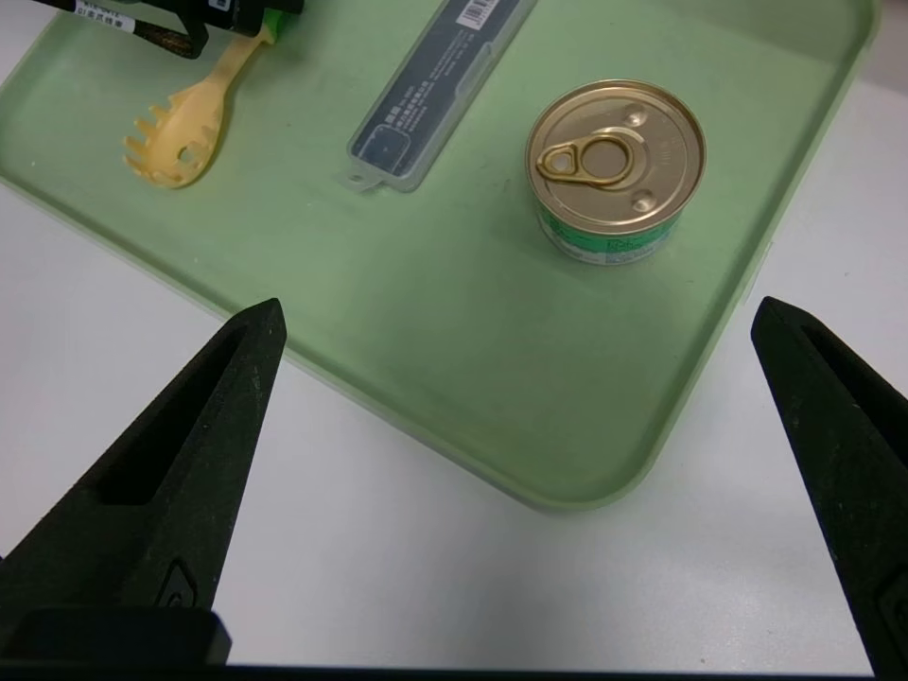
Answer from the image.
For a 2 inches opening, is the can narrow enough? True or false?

false

